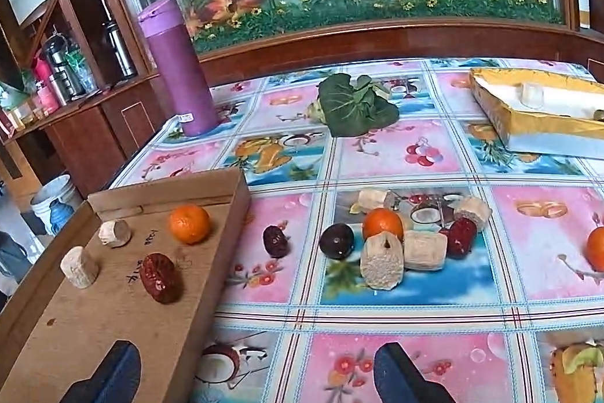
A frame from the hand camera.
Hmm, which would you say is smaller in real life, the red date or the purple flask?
red date

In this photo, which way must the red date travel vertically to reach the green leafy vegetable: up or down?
up

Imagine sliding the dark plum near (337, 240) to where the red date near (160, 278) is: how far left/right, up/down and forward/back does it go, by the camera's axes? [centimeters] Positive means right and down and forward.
(-13.1, +2.8, +0.9)

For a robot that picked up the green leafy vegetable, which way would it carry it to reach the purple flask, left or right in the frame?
left

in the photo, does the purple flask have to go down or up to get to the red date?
down

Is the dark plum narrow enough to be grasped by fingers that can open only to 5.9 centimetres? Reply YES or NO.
YES

